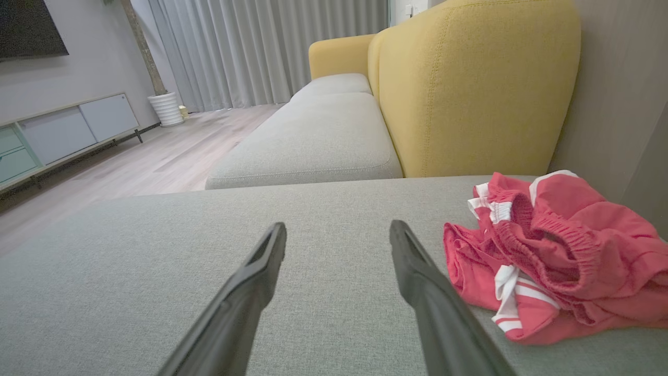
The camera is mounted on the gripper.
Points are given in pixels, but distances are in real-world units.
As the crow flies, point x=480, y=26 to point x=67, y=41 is 3346 mm.
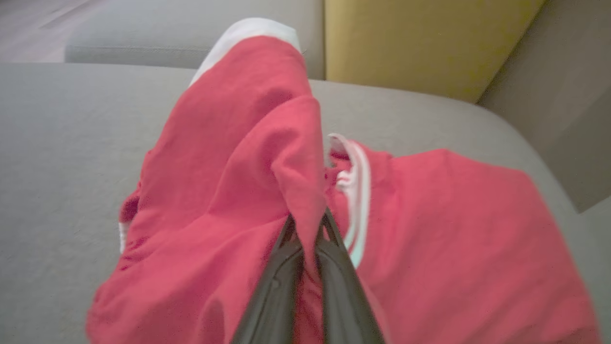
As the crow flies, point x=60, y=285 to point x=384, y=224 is 237 mm.
